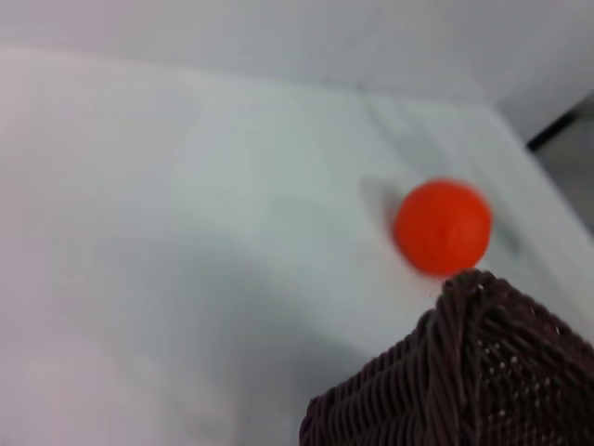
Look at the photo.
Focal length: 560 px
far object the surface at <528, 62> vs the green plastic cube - Not found
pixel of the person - No person in view
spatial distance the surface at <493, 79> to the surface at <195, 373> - 0.625 m
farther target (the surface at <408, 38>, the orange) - The surface at <408, 38>
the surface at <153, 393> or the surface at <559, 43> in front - The surface at <153, 393>
